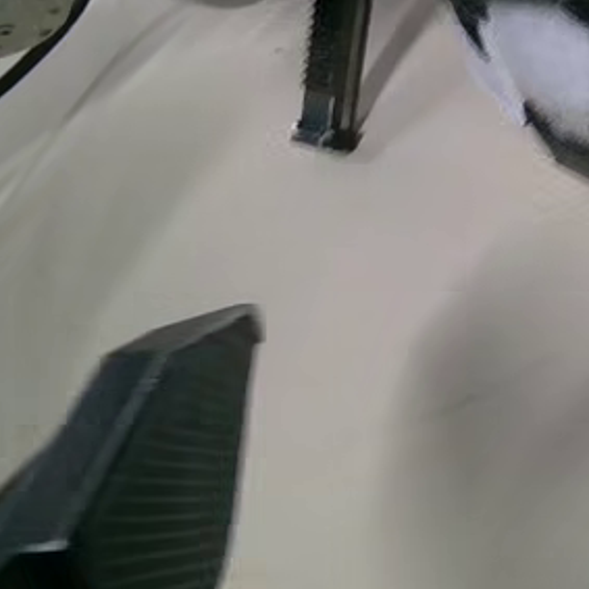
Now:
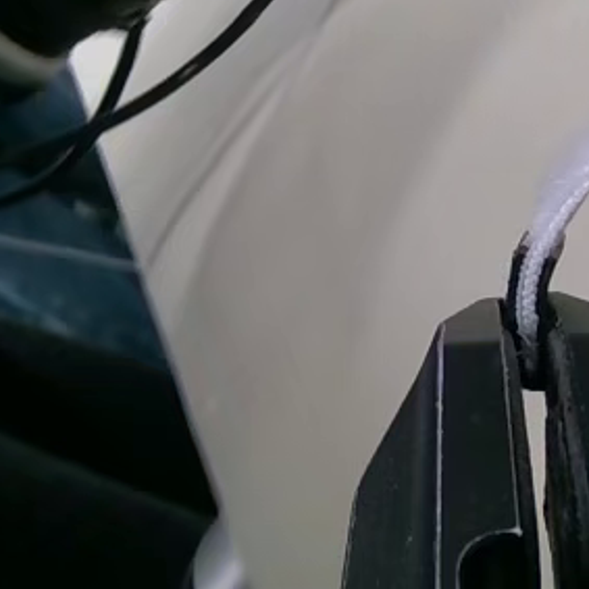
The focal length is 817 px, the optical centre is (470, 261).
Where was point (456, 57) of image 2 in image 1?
[152, 187]
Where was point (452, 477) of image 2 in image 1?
on the gripper
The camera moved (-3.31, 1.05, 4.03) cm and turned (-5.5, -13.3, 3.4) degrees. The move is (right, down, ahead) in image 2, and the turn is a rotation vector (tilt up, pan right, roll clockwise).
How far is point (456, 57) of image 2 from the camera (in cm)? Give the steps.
In image 1: (152, 187)
Lens distortion: small
With the camera's turn undone = (152, 187) rotated by (5.5, 13.3, -3.4) degrees = (347, 126)
Shift in x = 347 − 456 = -109 px
Pixels from centre = 347 − 470 = -123 px
Depth = (focal length × move right − pixels from centre × move ahead) ÷ shift = (817 × (-3.31) − (-123) × 4.03) ÷ (-109) = (-2704.27 − (-495.69)) ÷ (-109) = -2208.58 ÷ (-109) = 20.3 cm
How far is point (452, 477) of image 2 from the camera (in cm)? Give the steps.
In image 1: it moves with the camera, so can't triangulate
Estimated depth ≈ 6.9 cm
